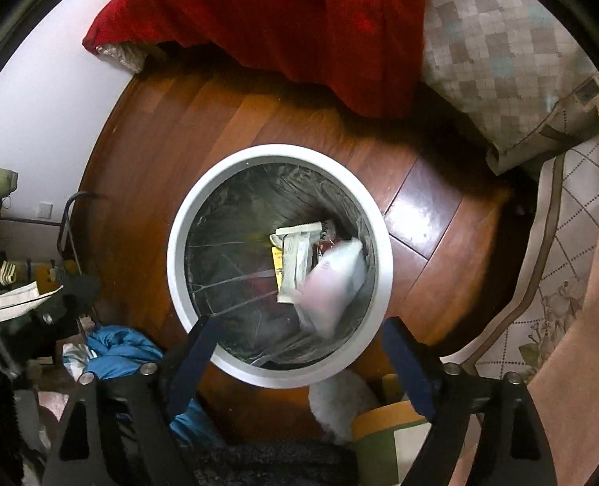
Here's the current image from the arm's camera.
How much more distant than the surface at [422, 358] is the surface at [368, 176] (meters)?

0.382 m

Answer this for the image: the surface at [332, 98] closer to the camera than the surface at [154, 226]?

yes

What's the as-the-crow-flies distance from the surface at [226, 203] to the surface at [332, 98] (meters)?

0.393 m

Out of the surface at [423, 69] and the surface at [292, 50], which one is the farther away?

the surface at [292, 50]

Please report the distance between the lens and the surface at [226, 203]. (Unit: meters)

0.289 m

